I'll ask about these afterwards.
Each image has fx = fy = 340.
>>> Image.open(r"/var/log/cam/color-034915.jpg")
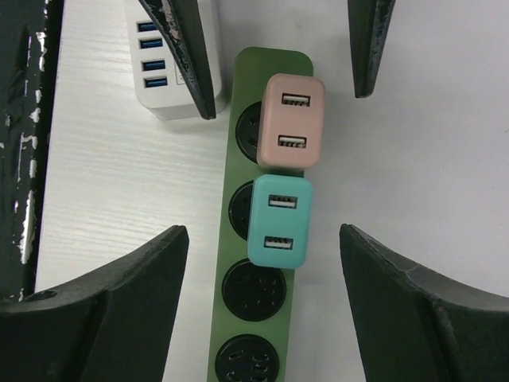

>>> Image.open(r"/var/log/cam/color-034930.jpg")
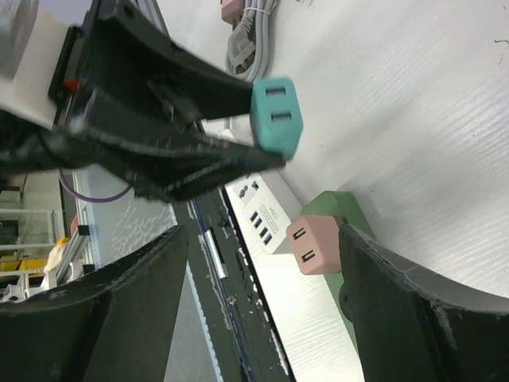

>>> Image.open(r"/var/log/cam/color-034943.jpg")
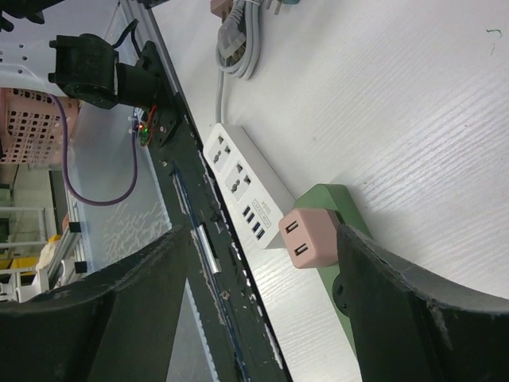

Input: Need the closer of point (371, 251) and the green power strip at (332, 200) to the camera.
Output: point (371, 251)
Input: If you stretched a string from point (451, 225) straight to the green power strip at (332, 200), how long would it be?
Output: 87 millimeters
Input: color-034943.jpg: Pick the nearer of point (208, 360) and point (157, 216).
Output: point (208, 360)
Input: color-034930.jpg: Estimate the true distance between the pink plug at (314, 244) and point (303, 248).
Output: 10 millimeters
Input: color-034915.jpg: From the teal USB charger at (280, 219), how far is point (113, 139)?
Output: 135 millimeters
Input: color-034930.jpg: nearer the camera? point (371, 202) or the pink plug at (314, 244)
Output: the pink plug at (314, 244)
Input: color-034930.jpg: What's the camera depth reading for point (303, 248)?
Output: 245 millimeters
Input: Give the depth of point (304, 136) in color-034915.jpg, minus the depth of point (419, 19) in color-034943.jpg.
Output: -113 millimeters
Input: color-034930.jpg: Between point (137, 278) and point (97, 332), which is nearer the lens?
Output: point (97, 332)
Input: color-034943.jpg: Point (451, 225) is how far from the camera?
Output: 237 millimeters
